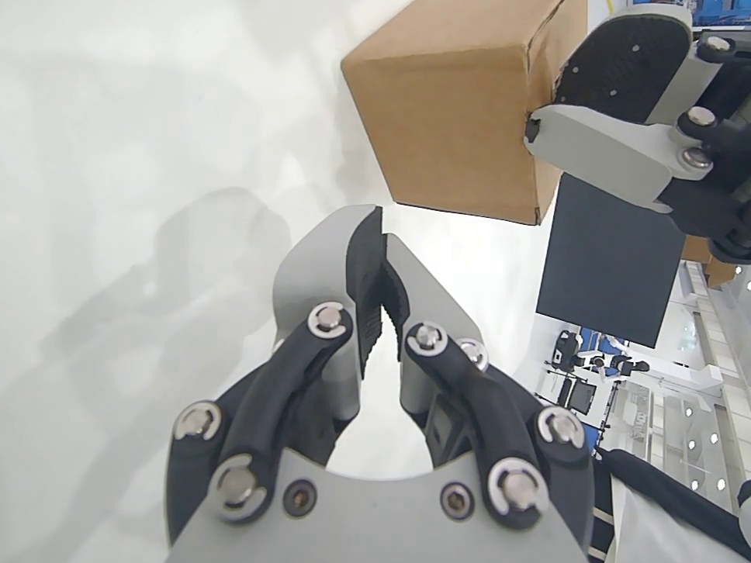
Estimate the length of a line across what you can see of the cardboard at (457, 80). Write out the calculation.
True size ≈ 8.6 cm
Edge pixels: (342, 62), (552, 95)
Size in the image = √((552 - 342)² + (95 - 62)²) = 213 px
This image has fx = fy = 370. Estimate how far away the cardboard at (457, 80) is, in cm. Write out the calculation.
Depth = focal length × true size / size in the image = 370 × 8.6 / 213 = 14.9 cm
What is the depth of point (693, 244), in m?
0.938
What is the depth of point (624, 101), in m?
0.141
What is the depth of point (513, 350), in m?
0.543
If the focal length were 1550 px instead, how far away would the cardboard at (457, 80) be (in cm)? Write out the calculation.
Depth = focal length × true size / size in the image = 1550 × 8.6 / 213 = 62.6 cm
